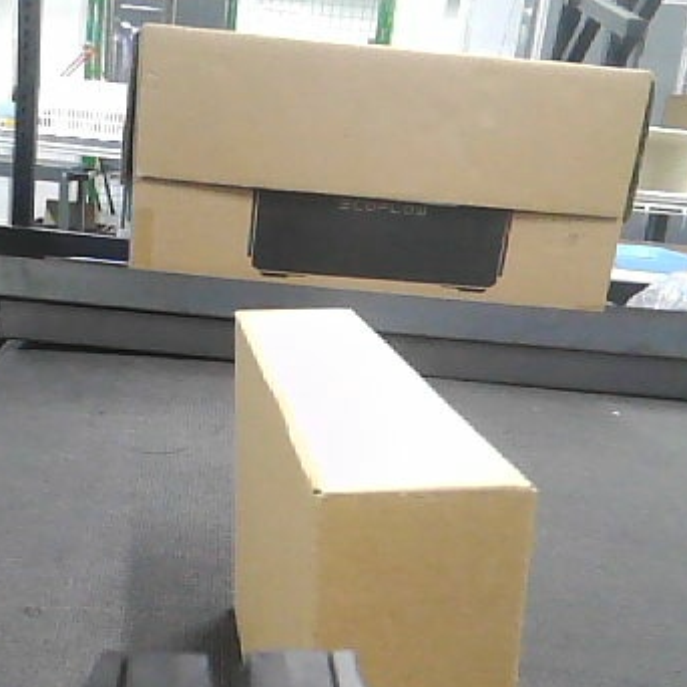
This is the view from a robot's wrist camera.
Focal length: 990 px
**Question:** What distance is the brown cardboard box at <372, 167> from the camera at?
A. 93 centimeters
B. 59 centimeters
**Answer:** A

**Question:** How wide does the brown cardboard box at <372, 167> measure?
A. 22 centimeters
B. 61 centimeters
C. 13 centimeters
D. 36 centimeters
**Answer:** A

**Question:** What's the overall length of the brown cardboard box at <372, 167>?
A. 178 centimeters
B. 91 centimeters
C. 47 centimeters
**Answer:** C

